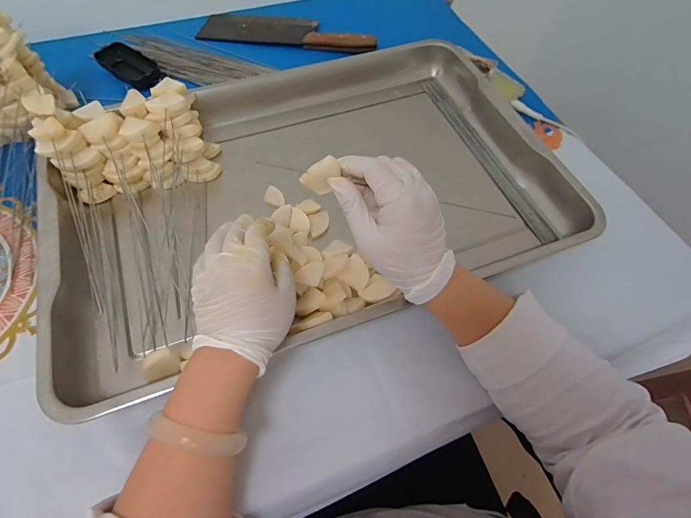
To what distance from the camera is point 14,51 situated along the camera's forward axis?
467mm

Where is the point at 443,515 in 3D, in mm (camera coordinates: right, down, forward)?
(109, 284, 436)

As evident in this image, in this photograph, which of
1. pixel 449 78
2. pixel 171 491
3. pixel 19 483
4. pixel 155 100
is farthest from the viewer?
pixel 449 78

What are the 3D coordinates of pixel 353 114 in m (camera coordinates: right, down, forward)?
(0.011, -0.215, 0.589)

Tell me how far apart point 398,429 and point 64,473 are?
0.294 m

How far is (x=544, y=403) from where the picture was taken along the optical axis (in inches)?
13.30

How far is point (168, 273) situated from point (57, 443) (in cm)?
18.4

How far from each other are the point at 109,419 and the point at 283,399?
0.158m

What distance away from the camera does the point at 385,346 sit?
40.3 cm

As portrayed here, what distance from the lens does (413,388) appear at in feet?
1.265

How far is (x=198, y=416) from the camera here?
293 mm

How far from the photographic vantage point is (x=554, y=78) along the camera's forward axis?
85.6 centimetres

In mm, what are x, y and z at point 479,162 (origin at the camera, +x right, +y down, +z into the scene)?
(186, -133, 545)

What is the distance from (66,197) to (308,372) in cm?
33.9

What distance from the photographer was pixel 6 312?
16.31 inches

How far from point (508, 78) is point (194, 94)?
0.475 meters

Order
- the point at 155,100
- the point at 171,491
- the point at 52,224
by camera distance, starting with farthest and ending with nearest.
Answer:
the point at 155,100, the point at 52,224, the point at 171,491

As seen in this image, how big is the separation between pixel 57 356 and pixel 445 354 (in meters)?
0.361

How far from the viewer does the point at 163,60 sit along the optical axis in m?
0.625

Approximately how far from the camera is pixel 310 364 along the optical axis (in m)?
0.388

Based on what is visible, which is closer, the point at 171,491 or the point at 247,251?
the point at 171,491

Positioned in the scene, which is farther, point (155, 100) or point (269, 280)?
point (155, 100)

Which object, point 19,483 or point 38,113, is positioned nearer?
point 19,483
